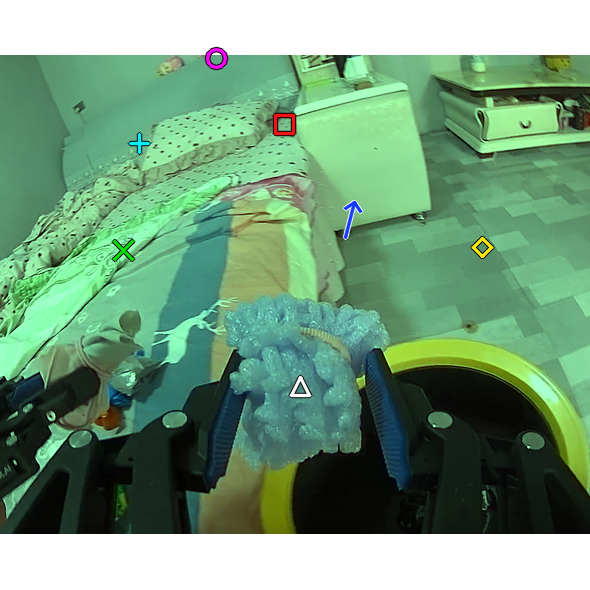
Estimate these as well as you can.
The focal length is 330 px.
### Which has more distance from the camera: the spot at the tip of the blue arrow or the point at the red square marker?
point at the red square marker

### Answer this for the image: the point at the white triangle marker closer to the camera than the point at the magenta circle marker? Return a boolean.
True

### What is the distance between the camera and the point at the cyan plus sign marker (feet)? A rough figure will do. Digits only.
6

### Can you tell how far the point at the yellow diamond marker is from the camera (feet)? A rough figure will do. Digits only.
4

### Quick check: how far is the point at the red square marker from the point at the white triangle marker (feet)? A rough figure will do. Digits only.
6

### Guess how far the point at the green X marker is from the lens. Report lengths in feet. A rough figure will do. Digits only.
3

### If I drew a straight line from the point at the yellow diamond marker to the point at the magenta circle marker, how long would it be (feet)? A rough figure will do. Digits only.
6

